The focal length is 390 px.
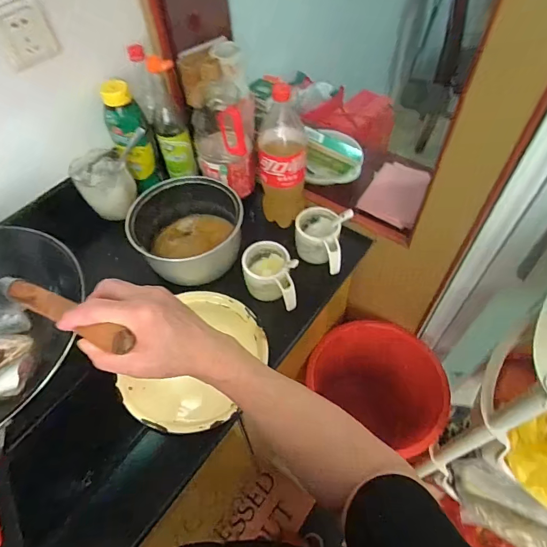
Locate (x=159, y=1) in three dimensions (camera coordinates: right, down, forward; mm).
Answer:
(-217, -517, 736)

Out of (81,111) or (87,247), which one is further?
(87,247)

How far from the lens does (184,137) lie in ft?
2.60

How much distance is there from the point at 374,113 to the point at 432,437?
0.85 metres

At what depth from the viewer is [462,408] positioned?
3.056 ft

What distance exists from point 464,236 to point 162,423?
1.841ft

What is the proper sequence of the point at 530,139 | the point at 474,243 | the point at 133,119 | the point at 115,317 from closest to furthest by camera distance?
the point at 115,317 → the point at 530,139 → the point at 474,243 → the point at 133,119

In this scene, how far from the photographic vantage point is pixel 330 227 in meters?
0.72

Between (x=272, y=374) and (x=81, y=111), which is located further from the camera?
(x=81, y=111)

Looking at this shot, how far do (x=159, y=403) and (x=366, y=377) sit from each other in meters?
0.55

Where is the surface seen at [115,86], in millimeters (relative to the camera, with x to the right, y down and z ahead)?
(-292, -346, 717)

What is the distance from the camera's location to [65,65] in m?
0.68

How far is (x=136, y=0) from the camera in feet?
2.34

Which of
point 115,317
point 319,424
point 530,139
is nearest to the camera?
point 115,317

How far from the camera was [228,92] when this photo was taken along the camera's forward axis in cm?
72.2

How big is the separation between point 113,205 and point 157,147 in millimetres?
151

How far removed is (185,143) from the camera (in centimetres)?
79.2

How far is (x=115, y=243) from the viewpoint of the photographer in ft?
3.18

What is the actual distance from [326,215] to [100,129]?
0.50 metres

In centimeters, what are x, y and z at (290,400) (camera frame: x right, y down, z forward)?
(1.6, 12.2, 37.1)

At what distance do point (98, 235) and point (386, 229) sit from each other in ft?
2.23

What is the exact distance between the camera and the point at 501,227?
64.0 cm

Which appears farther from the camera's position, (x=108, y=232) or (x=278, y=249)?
(x=108, y=232)
